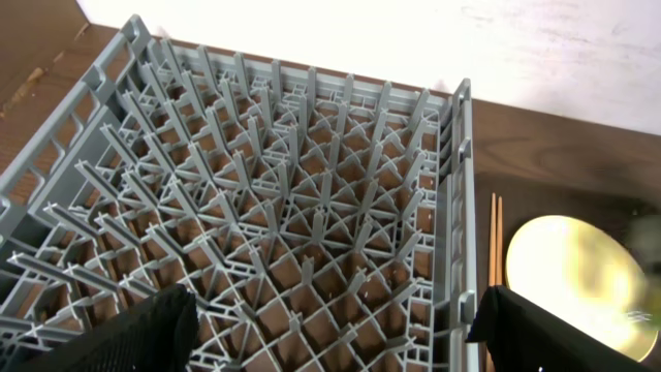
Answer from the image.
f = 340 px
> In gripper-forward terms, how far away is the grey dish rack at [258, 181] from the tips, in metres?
0.342 metres
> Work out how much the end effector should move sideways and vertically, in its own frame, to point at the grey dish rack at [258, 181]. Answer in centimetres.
Left by 10.1 centimetres, then down by 12.2 centimetres
